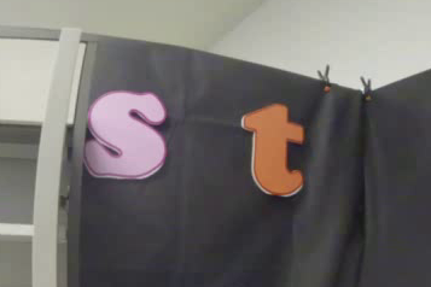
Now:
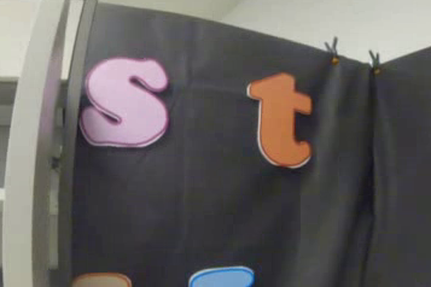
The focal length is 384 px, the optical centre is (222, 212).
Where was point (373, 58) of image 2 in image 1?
[365, 85]
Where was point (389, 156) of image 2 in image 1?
[378, 182]
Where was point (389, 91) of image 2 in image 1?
[379, 118]
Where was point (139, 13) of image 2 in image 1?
[136, 47]
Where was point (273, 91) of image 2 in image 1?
[267, 121]
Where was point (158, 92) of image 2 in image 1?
[157, 125]
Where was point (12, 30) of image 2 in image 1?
[22, 75]
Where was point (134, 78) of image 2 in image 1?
[134, 112]
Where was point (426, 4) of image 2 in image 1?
[417, 29]
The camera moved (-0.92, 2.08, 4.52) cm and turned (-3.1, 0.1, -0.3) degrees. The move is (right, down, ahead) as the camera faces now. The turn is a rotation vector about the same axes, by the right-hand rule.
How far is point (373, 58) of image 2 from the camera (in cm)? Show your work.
Match in image 1: (365, 85)
Lens distortion: too large to triangulate
Depth by eye ≈ 98.7 cm
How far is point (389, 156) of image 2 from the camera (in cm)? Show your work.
Match in image 1: (378, 182)
Lens distortion: too large to triangulate
Depth by eye ≈ 85.6 cm
